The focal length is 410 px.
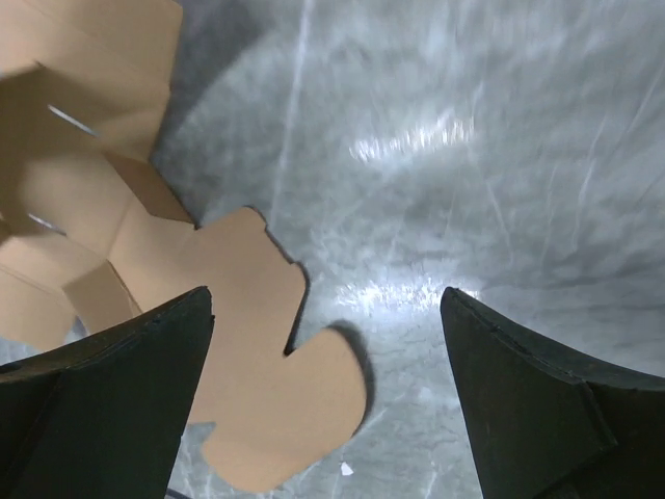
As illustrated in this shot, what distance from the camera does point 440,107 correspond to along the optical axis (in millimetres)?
175

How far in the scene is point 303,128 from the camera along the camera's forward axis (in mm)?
213

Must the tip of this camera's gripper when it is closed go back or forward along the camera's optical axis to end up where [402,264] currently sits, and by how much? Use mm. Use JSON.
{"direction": "forward", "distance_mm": 49}

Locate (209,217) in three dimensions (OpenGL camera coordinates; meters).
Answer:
(-0.084, 0.019, -0.263)

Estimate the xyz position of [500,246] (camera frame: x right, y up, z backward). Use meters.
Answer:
(0.068, 0.000, -0.173)

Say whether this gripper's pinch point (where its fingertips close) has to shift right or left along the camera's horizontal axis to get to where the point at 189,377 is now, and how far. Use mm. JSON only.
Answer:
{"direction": "left", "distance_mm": 41}

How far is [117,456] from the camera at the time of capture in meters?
0.087

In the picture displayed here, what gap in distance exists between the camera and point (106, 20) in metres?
0.221

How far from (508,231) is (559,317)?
0.134 ft

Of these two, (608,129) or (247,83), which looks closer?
(608,129)

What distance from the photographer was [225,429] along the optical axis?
295 millimetres

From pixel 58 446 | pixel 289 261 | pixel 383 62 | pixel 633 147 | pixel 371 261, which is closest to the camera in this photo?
pixel 58 446

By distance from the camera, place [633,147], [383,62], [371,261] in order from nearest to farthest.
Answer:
[633,147], [383,62], [371,261]

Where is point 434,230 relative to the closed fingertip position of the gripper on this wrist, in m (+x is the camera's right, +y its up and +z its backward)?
(0.049, 0.026, -0.038)

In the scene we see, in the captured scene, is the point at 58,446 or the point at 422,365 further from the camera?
the point at 422,365

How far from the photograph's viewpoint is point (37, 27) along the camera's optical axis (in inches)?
8.84

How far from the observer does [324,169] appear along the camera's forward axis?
211mm

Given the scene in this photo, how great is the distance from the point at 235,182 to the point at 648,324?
21.3 cm

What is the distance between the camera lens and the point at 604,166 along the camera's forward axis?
0.149 metres

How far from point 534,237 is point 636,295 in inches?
1.62

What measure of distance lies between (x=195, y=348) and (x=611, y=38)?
17.7cm

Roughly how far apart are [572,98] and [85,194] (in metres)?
0.312

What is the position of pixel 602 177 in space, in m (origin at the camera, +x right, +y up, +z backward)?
(0.097, 0.026, -0.150)

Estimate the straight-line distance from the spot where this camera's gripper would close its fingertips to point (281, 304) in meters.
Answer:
0.101

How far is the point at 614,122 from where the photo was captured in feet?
0.475

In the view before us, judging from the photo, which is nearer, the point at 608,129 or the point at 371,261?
the point at 608,129

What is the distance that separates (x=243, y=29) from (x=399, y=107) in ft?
0.340
